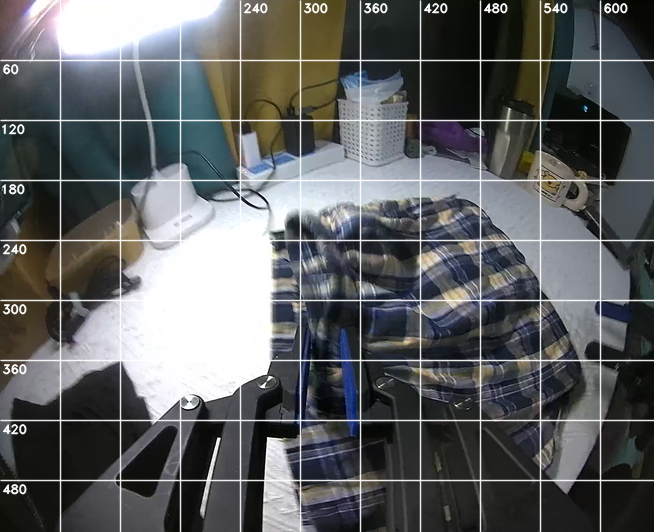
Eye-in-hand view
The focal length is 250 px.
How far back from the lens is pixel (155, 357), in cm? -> ~17.8 cm
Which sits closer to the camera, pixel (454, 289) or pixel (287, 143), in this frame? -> pixel (454, 289)
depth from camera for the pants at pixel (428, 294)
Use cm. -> ~16.9 cm
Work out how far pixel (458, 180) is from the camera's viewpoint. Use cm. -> ~37.6 cm
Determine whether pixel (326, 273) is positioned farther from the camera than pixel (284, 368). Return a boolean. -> true
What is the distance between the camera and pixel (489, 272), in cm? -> ~17.9 cm
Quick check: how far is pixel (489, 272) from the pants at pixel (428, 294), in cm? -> ~6.7 cm
